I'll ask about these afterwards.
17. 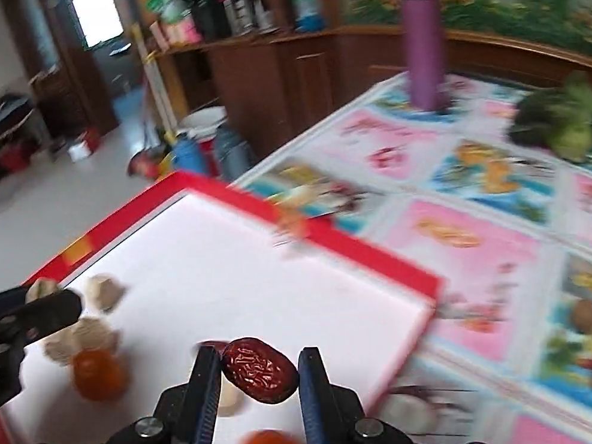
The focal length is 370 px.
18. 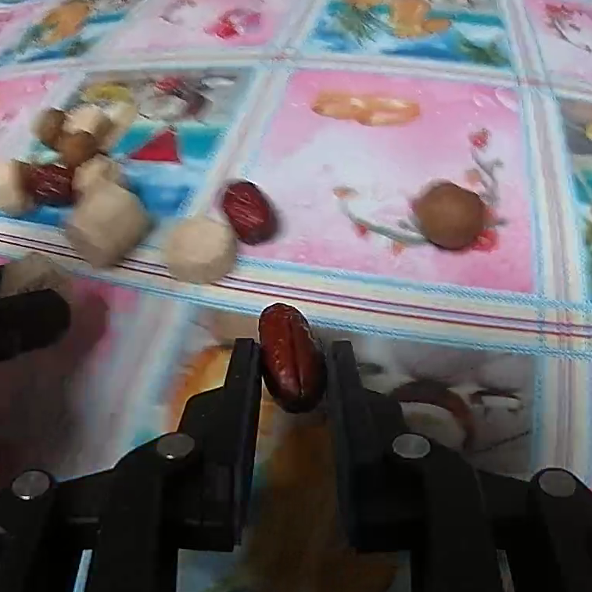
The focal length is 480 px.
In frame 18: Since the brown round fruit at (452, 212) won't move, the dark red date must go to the right in the image to meet it.
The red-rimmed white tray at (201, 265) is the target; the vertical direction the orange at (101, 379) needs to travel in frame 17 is up.
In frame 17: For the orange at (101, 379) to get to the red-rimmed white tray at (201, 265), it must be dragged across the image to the right.
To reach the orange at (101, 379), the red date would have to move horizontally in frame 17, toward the left.
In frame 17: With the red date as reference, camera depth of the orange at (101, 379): farther.
